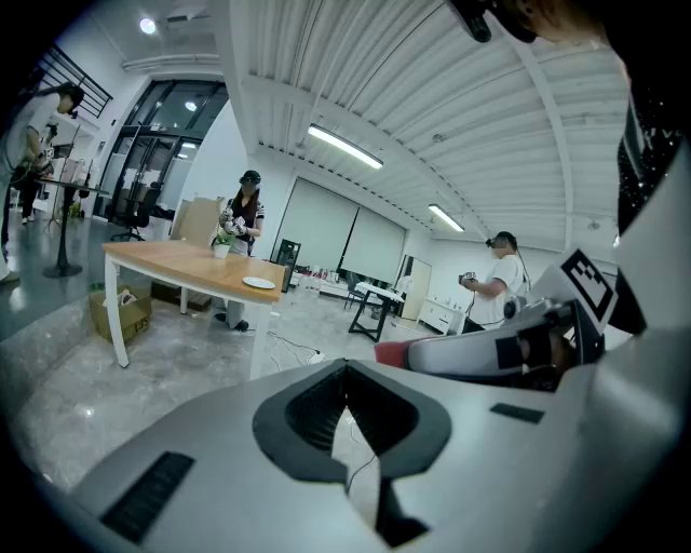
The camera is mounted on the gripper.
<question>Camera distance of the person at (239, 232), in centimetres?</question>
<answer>The depth is 131.7 centimetres.</answer>
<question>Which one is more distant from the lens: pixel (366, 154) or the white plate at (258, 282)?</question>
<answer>Pixel (366, 154).</answer>
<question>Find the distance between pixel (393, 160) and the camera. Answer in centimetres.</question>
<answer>Looks like 239.5 centimetres.</answer>
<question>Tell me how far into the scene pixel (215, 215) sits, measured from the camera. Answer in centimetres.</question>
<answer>Maybe 294.8 centimetres.</answer>
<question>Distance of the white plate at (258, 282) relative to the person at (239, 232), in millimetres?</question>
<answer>~906 millimetres</answer>
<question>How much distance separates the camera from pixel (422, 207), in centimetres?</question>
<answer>It's roughly 372.0 centimetres from the lens.</answer>
